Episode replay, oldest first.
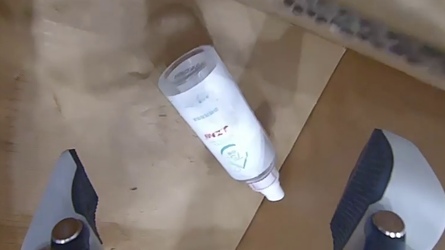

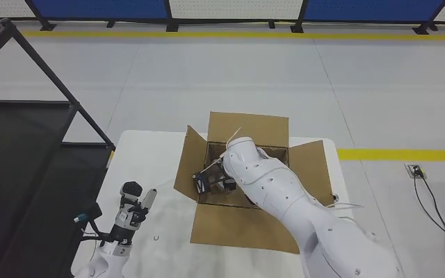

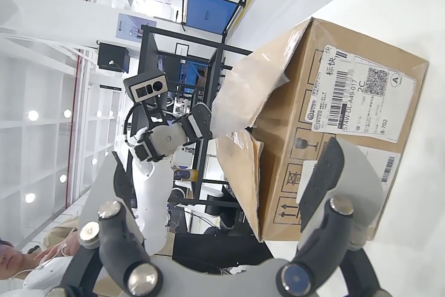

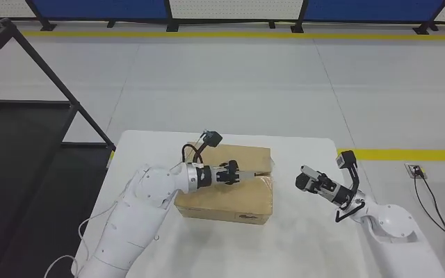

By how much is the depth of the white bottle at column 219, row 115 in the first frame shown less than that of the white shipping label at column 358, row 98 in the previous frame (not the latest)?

4.5 cm

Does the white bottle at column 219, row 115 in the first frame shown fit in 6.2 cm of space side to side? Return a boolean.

True

